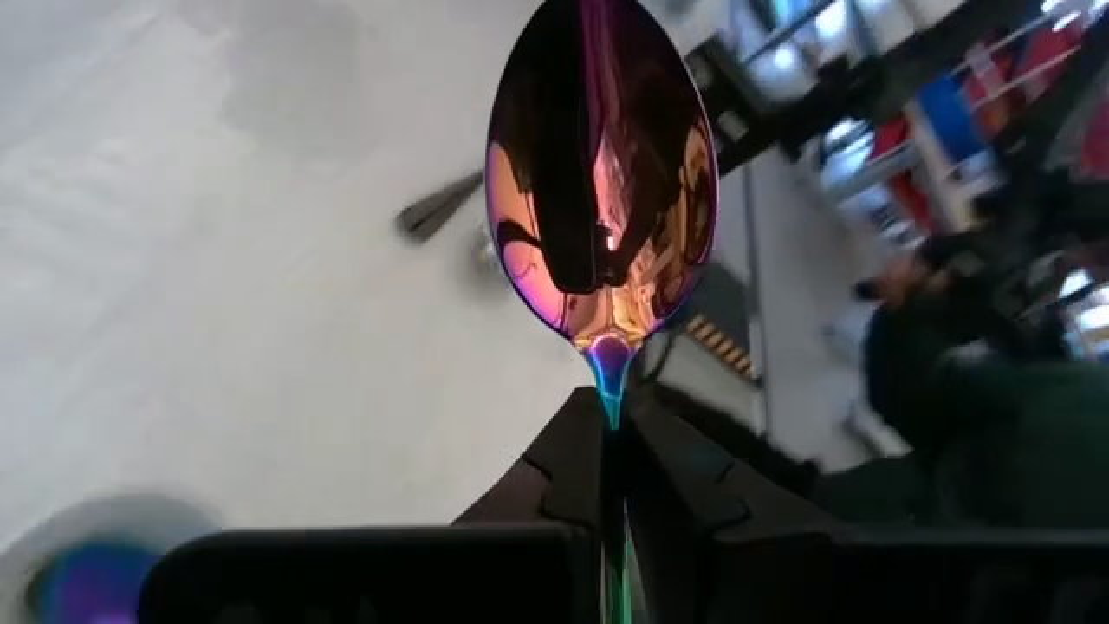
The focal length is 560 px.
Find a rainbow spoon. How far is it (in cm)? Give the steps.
Position in the image: (602, 174)
Opposite edges: (491, 227), (714, 227)
Size in the image = 714 - 491 = 223 px
True size: about 3.8 cm
Distance from the camera = focal length * true size / size in the image = 560 * 3.8 / 223 = 9.5 cm
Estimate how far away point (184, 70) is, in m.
0.252
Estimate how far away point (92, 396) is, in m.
0.182
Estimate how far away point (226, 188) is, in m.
0.243
